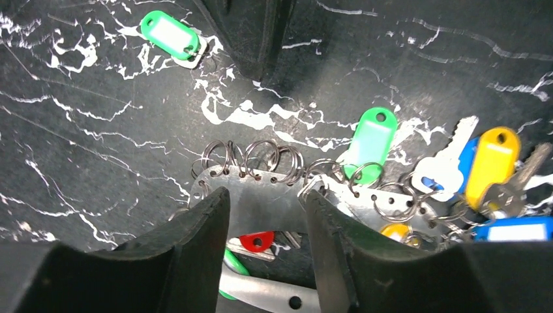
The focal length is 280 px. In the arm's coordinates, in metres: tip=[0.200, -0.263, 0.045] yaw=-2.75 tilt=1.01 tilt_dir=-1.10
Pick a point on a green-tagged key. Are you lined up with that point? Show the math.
Green-tagged key: pixel (165, 32)
Where the gripper would land, going straight down: (273, 193)
Offset right in the image ~ -0.075 m
Offset up in the image ~ 0.112 m
Image right, in the arm's axes = (cos(yaw), sin(yaw)) = (cos(-2.75), sin(-2.75)) = (-0.924, -0.382)
Image up, in the arm's axes = (-sin(yaw), cos(yaw)) = (0.382, -0.924)
Move = offset right * image right + offset up * image up = -0.075 * (-0.924, -0.382) + 0.112 * (0.382, -0.924) = (0.112, -0.075) m
Target = tip + move = (0.200, -0.263) + (0.112, -0.075) = (0.312, -0.338) m
Length of the move = sqrt(0.112**2 + (-0.075)**2) = 0.135 m
Lined up (within 0.02 m)? 0.135 >= 0.02, so no
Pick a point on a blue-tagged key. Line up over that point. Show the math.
Blue-tagged key: pixel (531, 228)
Where the gripper would land, going straight down: (273, 193)
Offset right in the image ~ 0.143 m
Offset up in the image ~ -0.019 m
Image right, in the arm's axes = (cos(yaw), sin(yaw)) = (cos(-2.75), sin(-2.75)) = (-0.924, -0.382)
Image up, in the arm's axes = (-sin(yaw), cos(yaw)) = (0.382, -0.924)
Move = offset right * image right + offset up * image up = 0.143 * (-0.924, -0.382) + (-0.019) * (0.382, -0.924) = (-0.139, -0.037) m
Target = tip + move = (0.200, -0.263) + (-0.139, -0.037) = (0.061, -0.300) m
Length of the move = sqrt((-0.139)**2 + (-0.037)**2) = 0.144 m
Already lined up (within 0.02 m)? 0.144 >= 0.02, so no
